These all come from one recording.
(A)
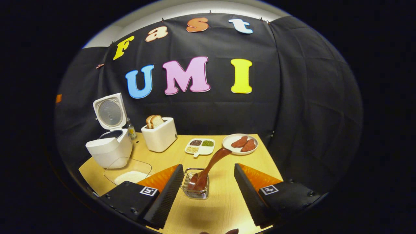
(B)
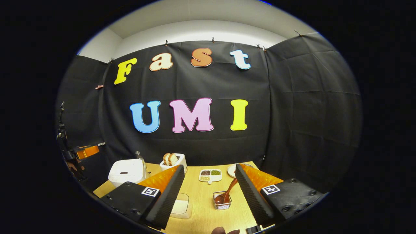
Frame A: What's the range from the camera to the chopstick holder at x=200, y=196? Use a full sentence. Relative to the camera, the chopstick holder at x=200, y=196 sits at a depth of 215 millimetres.
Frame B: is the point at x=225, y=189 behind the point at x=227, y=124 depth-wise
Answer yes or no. no
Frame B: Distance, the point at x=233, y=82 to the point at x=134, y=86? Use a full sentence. From the point at x=233, y=82 to the point at x=134, y=86 it is 939 millimetres.
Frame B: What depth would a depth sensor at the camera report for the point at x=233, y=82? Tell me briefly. The point at x=233, y=82 is at a depth of 843 millimetres.
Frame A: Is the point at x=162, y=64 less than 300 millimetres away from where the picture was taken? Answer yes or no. no
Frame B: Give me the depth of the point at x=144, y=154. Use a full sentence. The distance from the camera to the point at x=144, y=154 comes out to 828 millimetres.
